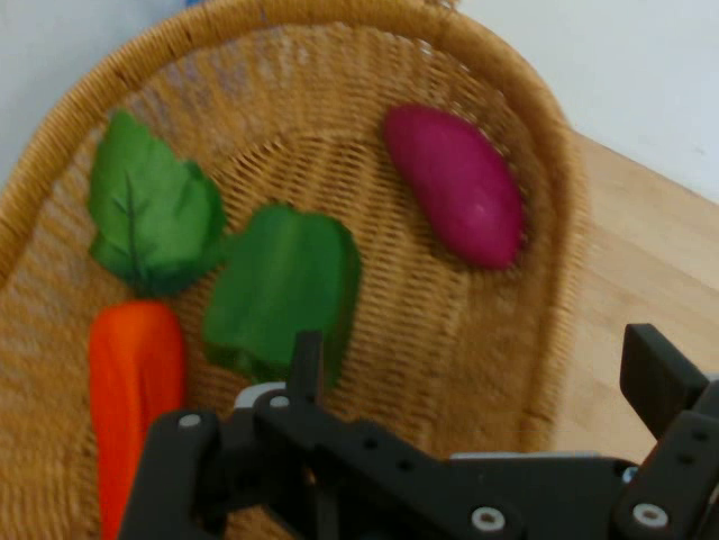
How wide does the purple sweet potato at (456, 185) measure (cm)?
approximately 4.7 cm
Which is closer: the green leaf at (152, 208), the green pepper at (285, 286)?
the green pepper
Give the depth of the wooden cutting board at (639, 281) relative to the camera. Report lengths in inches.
approximately 13.7 in
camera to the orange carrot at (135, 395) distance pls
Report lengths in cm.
approximately 30.4 cm
